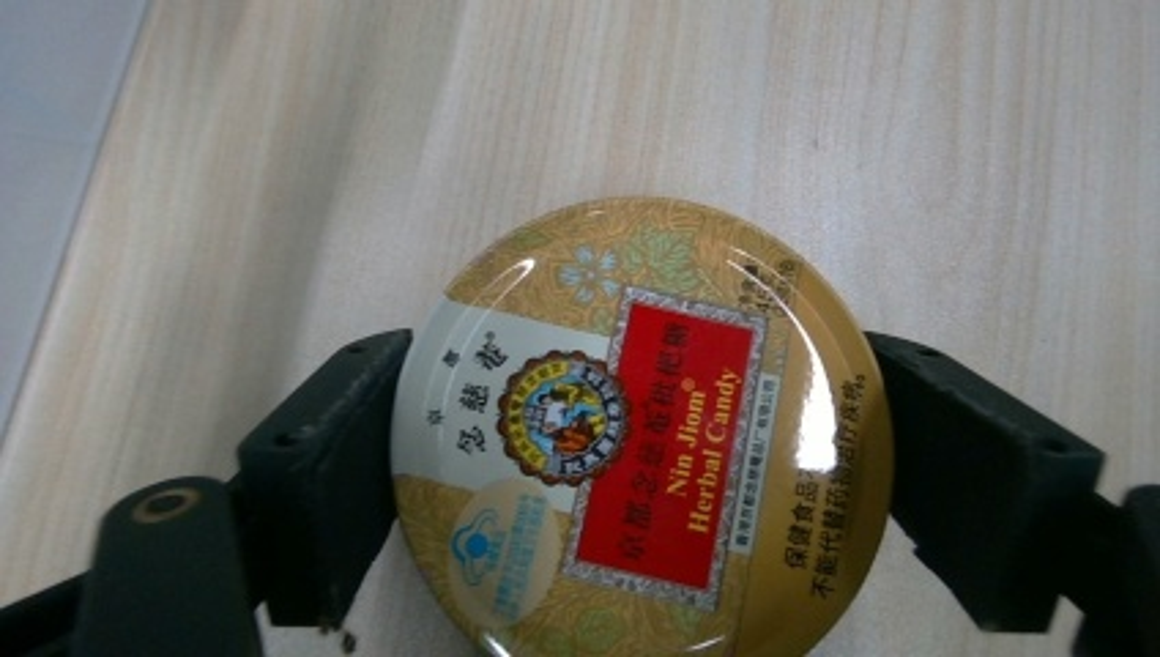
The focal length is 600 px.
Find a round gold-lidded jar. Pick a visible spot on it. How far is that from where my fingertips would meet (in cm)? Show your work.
Where the fingertips would meet: pixel (630, 368), depth ≈ 11.4 cm
Round gold-lidded jar: pixel (641, 458), depth ≈ 8.2 cm
Ahead = object depth - fingertip depth = 8.2 - 11.4 = -3.2 cm
Right of the fingertips ≈ -0.1 cm
Down from the fingertips ≈ 1.1 cm
Total distance = √(ahead² + right² + down²) = √((-3.2)² + (-0.1)² + 1.1²) = 3.4 cm
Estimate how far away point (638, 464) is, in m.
0.082
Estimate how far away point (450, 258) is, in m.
0.111
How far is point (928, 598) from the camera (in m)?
0.102
